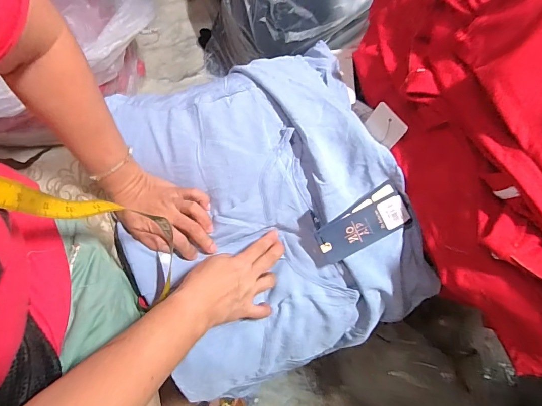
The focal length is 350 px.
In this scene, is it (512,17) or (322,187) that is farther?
(322,187)

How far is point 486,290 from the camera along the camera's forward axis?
34.7 cm

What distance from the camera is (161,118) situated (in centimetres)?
49.1

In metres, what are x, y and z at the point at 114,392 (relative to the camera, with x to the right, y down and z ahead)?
(-0.122, 0.147, 0.269)

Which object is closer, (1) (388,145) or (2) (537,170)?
(2) (537,170)

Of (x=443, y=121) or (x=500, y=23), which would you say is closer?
(x=500, y=23)

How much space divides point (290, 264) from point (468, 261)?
202 millimetres

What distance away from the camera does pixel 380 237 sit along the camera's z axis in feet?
1.44

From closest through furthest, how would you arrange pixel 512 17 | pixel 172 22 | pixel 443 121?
pixel 512 17 → pixel 443 121 → pixel 172 22

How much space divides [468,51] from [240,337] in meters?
0.40

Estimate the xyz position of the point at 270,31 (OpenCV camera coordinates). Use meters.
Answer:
(-0.002, -0.399, 0.818)

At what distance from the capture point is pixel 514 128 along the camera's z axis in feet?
1.10

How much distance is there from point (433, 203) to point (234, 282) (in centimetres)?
24.5

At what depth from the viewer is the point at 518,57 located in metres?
0.32

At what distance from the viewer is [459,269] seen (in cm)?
36.5

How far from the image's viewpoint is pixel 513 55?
0.32 metres

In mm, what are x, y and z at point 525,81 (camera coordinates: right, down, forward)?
(228, -109, 324)

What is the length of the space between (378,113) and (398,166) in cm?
6.9

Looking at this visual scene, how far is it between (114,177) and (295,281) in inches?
10.43

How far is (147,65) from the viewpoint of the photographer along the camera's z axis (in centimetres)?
103.4

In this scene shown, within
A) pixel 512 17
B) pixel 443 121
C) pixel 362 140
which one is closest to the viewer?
pixel 512 17

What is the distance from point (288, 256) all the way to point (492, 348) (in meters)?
0.62

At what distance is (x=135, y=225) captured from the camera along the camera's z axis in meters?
0.44
